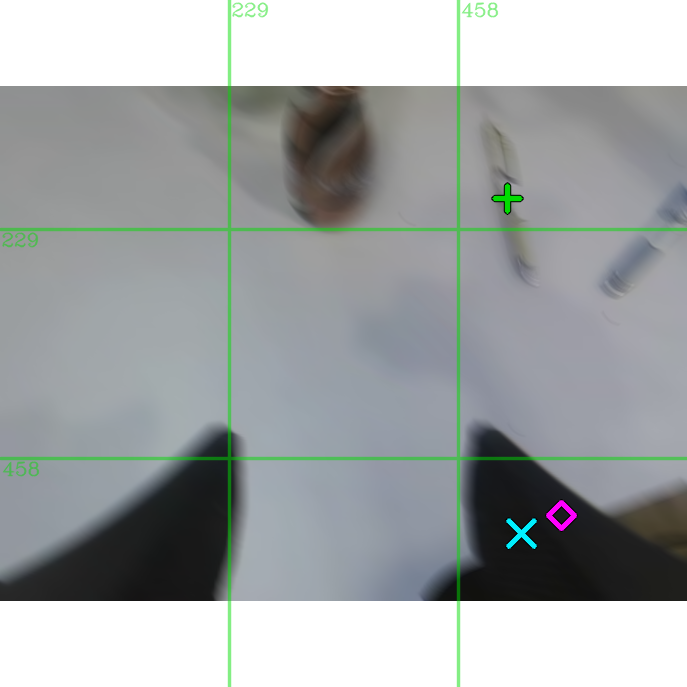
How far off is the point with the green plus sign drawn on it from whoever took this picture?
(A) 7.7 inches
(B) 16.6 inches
(B) 16.6 inches
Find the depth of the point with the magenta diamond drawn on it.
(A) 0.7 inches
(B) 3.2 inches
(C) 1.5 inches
(B) 3.2 inches
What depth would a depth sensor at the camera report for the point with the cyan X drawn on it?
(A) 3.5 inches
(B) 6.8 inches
(A) 3.5 inches
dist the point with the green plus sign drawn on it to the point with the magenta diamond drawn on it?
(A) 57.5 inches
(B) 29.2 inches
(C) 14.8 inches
(C) 14.8 inches
